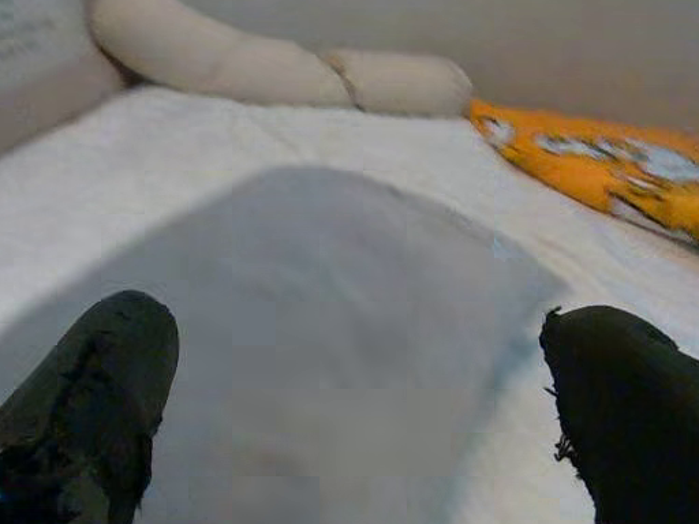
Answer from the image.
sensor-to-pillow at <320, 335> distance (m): 0.244
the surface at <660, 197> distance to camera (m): 0.726
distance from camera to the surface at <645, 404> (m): 0.076
